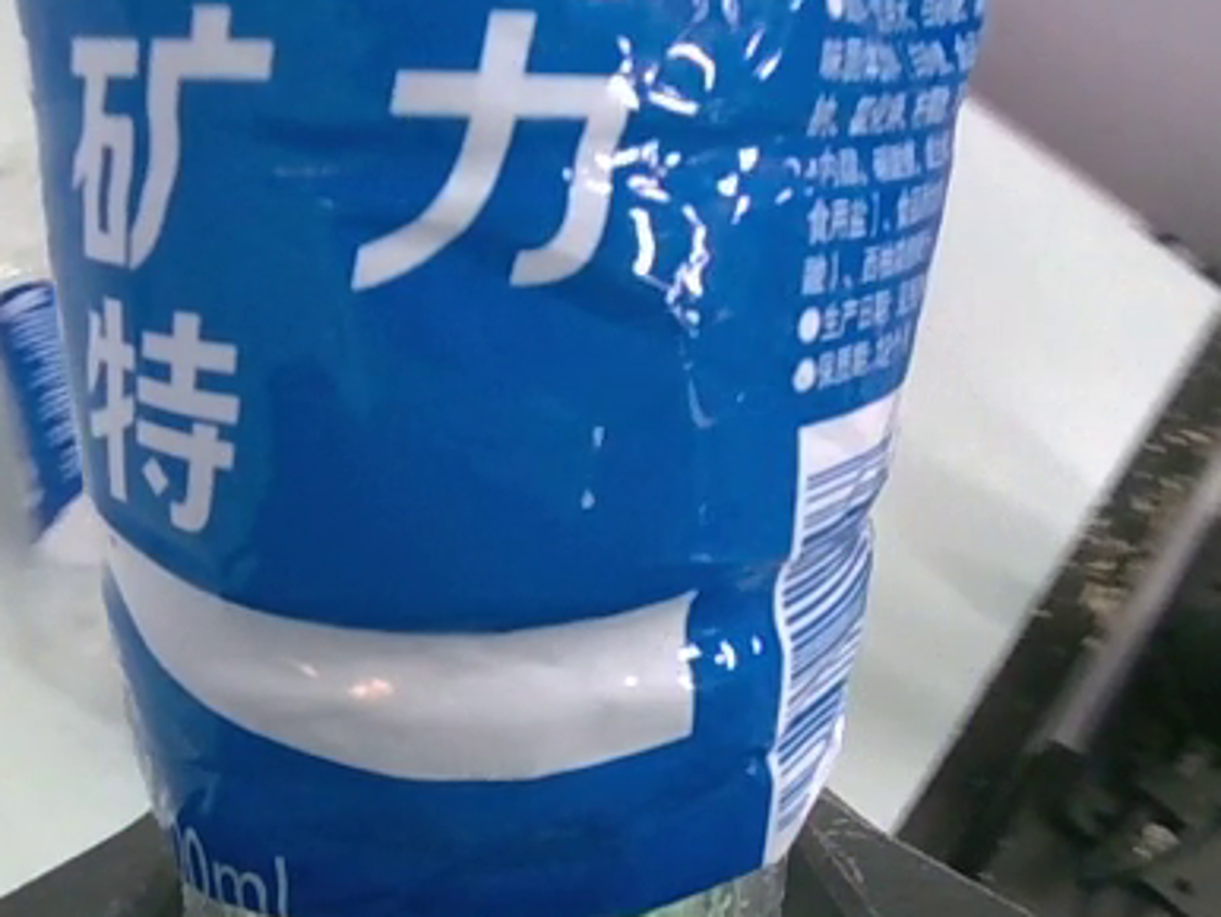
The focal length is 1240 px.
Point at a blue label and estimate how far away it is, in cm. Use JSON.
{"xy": [495, 184], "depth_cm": 6.8}
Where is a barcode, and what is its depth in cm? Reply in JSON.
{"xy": [824, 580], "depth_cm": 8.8}
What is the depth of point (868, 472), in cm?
8.8
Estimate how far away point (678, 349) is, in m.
0.074
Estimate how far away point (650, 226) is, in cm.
7.1
